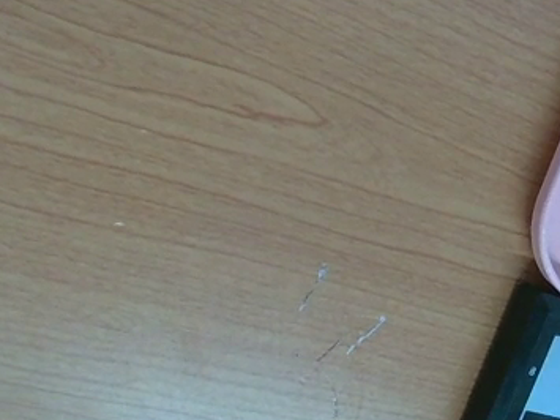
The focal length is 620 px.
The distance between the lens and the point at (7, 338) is 0.20 metres.
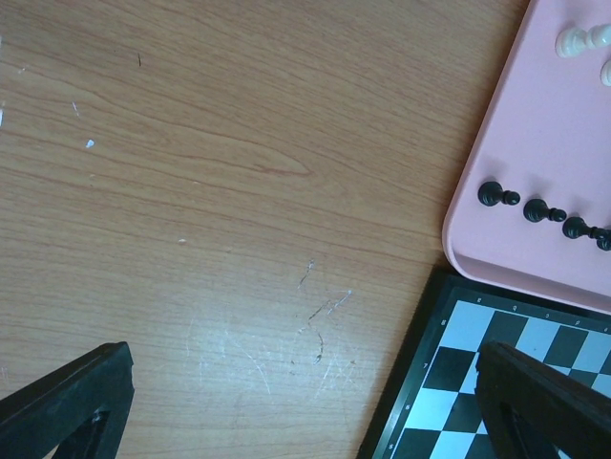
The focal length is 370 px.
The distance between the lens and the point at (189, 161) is 0.19 metres.
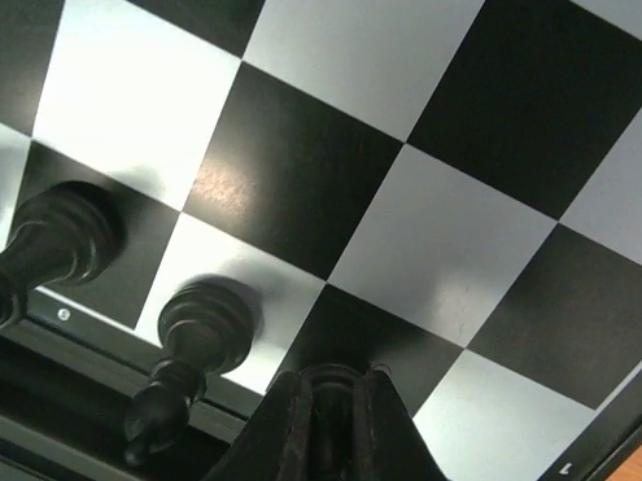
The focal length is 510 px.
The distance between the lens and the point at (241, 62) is 0.09 metres.
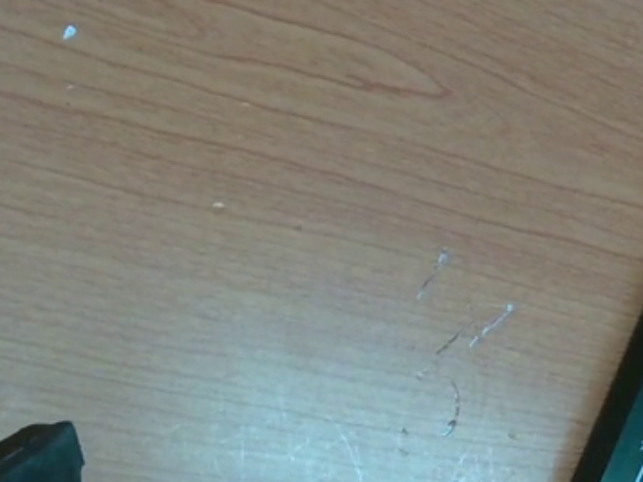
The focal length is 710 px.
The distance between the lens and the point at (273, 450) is 0.24 metres.
